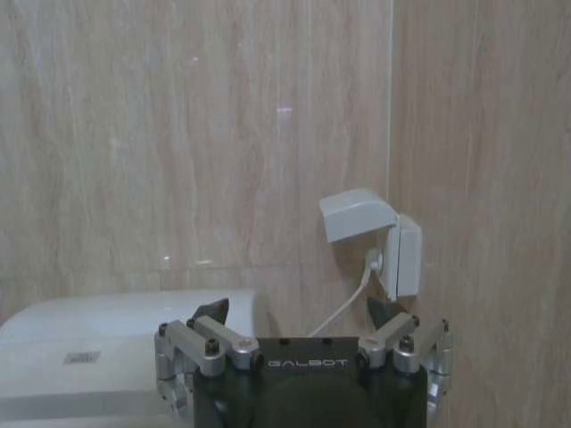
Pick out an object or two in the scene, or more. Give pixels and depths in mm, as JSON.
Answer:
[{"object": "socket", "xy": [409, 257], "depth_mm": 459}]

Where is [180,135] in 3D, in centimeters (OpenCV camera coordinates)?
(-21.2, -12.2, 57.1)

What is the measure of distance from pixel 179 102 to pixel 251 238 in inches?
9.64

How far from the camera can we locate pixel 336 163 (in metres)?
0.586

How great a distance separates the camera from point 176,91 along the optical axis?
559 millimetres

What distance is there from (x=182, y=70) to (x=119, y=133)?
0.156 m

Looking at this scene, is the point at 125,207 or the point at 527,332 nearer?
the point at 527,332

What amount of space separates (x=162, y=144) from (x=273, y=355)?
524 millimetres

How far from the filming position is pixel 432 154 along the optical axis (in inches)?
16.70

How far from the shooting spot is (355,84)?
569 mm

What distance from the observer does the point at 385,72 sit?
56.9 cm

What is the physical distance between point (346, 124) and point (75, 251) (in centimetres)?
59.5

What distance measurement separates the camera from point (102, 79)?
55.4 cm

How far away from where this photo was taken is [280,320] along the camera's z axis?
24.59 inches

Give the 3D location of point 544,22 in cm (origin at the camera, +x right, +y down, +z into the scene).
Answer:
(22.0, -12.5, 24.5)

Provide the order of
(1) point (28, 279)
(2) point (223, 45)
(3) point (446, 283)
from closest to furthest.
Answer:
(3) point (446, 283), (2) point (223, 45), (1) point (28, 279)

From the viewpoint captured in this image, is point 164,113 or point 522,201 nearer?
point 522,201

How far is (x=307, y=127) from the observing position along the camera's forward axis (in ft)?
1.890
